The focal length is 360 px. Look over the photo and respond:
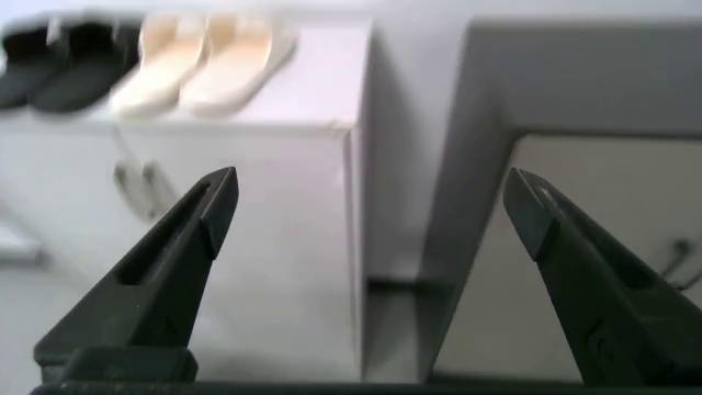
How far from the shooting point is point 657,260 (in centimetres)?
42.8

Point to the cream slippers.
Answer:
(203, 49)

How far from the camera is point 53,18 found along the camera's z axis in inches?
19.67

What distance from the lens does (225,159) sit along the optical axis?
14.60 inches
